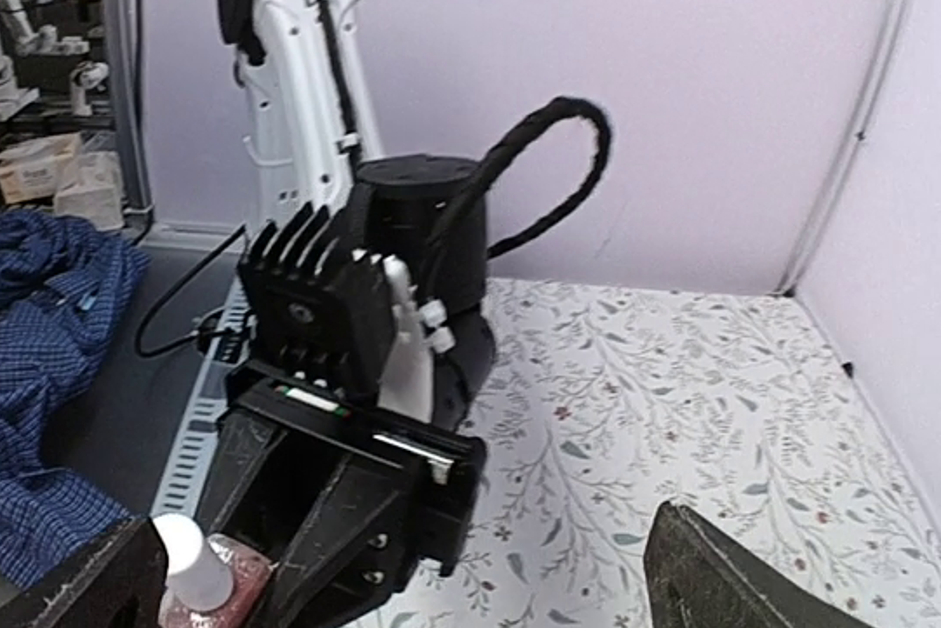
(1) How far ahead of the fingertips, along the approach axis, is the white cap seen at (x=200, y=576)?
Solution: 1.4 cm
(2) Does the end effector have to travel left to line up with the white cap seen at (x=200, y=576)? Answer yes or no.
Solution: Yes
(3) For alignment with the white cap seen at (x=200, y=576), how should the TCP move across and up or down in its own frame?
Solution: Left 4.6 cm / down 3.2 cm
